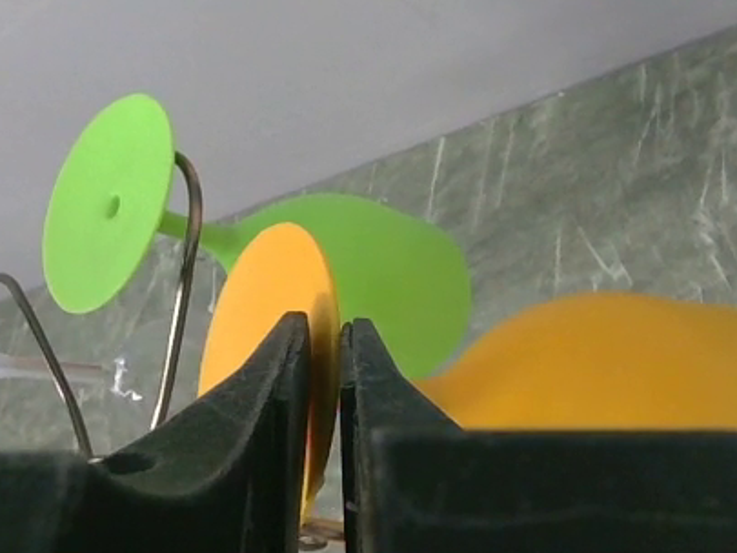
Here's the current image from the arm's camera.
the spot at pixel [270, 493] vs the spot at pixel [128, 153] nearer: spot at pixel [270, 493]
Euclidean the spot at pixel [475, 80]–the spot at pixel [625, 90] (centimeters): 10
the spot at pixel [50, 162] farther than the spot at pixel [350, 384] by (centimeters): 49
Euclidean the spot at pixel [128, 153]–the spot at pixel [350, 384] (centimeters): 16
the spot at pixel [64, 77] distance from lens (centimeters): 48
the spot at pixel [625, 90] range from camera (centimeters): 49
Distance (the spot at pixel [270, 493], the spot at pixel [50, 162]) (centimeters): 57
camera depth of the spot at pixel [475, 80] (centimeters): 51
